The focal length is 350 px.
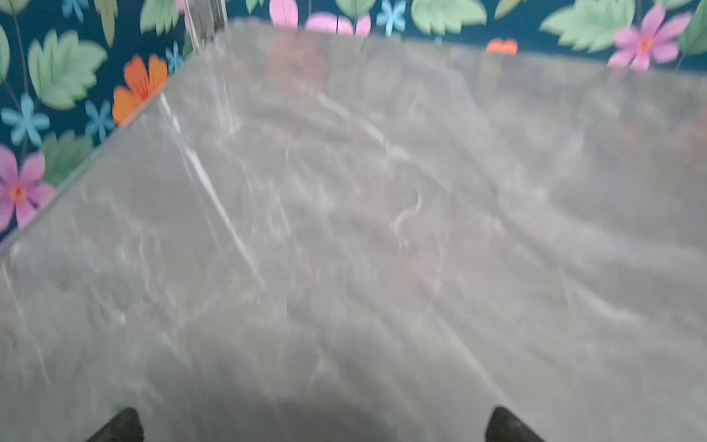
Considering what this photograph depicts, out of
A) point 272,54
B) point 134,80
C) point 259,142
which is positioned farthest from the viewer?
point 272,54

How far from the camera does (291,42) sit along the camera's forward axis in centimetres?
39.7

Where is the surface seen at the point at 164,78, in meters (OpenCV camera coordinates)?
(-0.201, -0.141, 0.354)

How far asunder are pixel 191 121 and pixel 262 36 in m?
0.173

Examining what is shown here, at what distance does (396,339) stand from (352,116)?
7.32 inches

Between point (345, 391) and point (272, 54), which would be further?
point (272, 54)

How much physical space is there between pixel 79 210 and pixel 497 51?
1.366 ft

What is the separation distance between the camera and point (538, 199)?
0.782 ft

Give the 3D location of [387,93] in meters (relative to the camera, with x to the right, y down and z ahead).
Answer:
(0.029, -0.109, 0.323)

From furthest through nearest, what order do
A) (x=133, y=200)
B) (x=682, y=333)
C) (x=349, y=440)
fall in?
(x=133, y=200) → (x=682, y=333) → (x=349, y=440)

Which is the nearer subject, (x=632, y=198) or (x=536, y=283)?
(x=536, y=283)

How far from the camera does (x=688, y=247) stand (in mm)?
219

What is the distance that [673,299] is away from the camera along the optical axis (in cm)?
19.5

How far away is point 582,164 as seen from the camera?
0.266 meters

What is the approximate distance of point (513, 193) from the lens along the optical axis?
0.242m

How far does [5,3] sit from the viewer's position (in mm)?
218

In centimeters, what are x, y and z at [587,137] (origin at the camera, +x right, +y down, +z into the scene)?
(18.2, -6.1, 28.9)

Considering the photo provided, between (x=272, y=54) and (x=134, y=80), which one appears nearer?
(x=134, y=80)

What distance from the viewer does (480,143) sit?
0.277 m

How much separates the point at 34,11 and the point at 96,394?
0.858 feet

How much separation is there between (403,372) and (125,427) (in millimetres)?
114

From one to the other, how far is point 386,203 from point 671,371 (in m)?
0.157

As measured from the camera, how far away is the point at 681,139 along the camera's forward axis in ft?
0.962
